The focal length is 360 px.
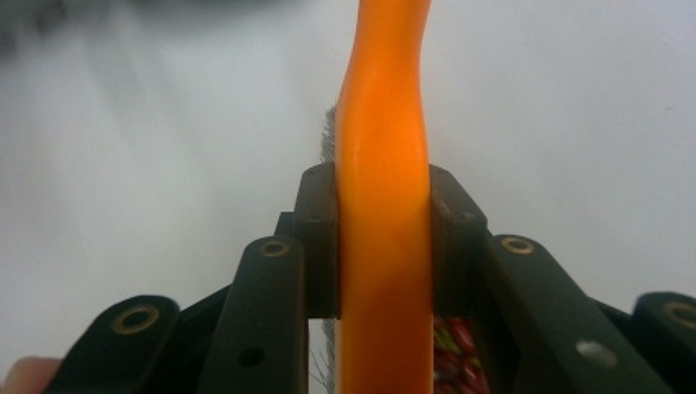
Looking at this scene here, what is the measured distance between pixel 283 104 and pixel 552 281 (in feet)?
0.60

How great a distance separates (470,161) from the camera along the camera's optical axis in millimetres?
192

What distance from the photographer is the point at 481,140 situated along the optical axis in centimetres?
19.3

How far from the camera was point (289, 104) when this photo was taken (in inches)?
8.42

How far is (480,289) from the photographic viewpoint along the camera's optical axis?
0.08 meters

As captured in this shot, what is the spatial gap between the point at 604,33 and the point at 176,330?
24.2cm

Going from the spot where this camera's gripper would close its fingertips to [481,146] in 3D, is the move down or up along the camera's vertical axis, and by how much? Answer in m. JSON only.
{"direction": "up", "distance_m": 0.036}

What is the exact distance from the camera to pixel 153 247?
213 millimetres

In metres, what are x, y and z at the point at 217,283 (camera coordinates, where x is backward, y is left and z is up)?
(-0.204, 0.074, -0.049)

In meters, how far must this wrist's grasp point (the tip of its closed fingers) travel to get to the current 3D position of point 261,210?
0.11

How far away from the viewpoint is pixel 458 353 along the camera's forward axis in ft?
0.57

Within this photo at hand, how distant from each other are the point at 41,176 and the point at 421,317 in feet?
0.89

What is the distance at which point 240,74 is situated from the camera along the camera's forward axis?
22.2 centimetres

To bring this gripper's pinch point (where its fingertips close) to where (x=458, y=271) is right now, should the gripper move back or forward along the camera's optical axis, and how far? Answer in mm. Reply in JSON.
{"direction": "back", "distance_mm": 34}

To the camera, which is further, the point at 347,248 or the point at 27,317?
the point at 27,317

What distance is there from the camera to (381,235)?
0.08 meters

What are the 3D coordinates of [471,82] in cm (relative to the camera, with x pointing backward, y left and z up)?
(-19.9, -7.0, 6.4)

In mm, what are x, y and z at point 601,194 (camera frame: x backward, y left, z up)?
(-179, -129, 2)

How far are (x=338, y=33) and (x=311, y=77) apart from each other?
32 millimetres

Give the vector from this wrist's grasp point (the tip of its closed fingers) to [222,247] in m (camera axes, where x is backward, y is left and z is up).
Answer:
(-0.094, 0.081, -0.020)

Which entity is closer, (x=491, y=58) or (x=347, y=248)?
(x=347, y=248)

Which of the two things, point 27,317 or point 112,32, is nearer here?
point 27,317

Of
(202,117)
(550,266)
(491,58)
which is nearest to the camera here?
(550,266)

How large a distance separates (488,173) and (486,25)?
3.41 inches

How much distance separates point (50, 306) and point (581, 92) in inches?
13.12

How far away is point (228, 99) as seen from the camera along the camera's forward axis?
221mm

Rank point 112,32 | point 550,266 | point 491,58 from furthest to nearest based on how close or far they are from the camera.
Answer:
1. point 112,32
2. point 491,58
3. point 550,266
